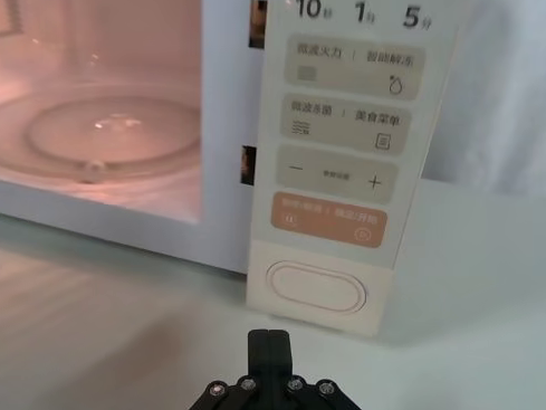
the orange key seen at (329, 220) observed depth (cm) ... 23.3
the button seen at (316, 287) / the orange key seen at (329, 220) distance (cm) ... 4.7
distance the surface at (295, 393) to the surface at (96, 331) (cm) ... 17.0
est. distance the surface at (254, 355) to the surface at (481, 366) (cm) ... 18.7
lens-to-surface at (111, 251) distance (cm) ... 32.9
